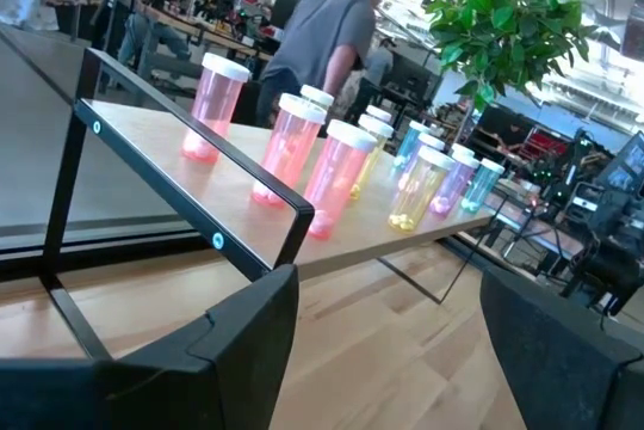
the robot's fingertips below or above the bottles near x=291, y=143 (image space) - below
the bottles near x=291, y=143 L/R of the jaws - left
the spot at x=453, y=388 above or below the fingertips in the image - below
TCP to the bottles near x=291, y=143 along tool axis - 11.5 cm
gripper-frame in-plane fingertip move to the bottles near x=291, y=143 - 4.9 cm to the left; 2.1 cm up
